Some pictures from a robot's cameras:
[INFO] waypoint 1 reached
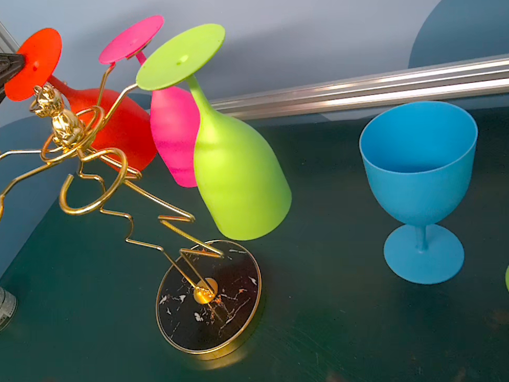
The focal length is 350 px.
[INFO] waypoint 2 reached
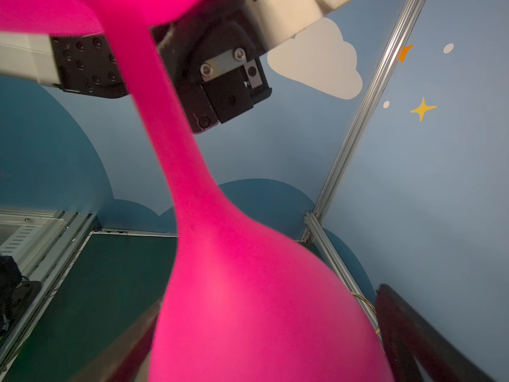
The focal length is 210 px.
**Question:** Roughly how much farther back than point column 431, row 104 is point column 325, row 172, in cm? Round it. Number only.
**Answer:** 30

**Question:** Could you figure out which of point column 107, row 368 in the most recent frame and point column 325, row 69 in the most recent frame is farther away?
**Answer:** point column 325, row 69 in the most recent frame

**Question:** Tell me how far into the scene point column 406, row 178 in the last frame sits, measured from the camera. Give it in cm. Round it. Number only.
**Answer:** 51

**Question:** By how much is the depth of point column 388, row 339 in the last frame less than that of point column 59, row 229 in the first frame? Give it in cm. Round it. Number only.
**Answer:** 63

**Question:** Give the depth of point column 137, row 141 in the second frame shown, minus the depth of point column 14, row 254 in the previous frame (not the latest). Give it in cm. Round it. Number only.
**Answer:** -16

